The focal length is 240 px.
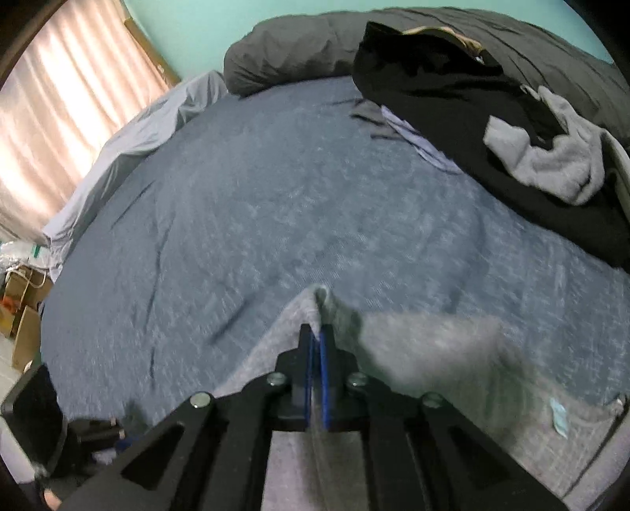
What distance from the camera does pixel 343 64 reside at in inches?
15.89

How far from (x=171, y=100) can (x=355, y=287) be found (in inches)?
47.27

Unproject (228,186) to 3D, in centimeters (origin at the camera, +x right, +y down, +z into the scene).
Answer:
(-12.2, -11.6, 31.7)

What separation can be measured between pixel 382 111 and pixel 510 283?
26.4 centimetres

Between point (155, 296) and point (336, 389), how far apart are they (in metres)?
0.267

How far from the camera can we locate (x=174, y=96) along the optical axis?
76.4 centimetres

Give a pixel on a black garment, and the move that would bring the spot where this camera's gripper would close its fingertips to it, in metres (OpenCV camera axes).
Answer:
[472, 98], offset (0.217, -0.270, 0.086)

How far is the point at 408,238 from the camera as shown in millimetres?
186

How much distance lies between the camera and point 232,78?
54.5cm

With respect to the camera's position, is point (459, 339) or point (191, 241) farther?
point (191, 241)

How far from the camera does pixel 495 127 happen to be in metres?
0.167

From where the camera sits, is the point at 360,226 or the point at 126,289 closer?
the point at 360,226

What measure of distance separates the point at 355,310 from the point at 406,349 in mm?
46

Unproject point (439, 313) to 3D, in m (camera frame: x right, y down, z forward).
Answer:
(0.085, 0.031, 0.145)

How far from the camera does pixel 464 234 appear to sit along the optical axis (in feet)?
0.560

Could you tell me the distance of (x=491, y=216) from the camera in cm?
16.9

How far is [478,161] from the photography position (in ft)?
0.609

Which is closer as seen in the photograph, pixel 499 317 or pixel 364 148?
pixel 499 317

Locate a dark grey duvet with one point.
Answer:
[306,43]

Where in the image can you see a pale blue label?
(559, 420)
